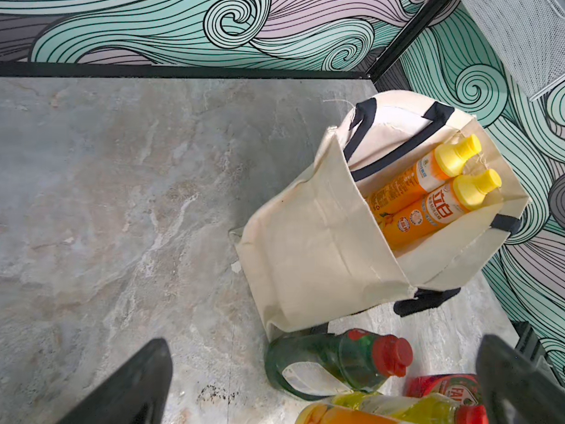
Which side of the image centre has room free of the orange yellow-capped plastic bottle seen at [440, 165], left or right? Left.
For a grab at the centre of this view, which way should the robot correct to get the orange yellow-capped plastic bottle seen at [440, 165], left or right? Right.
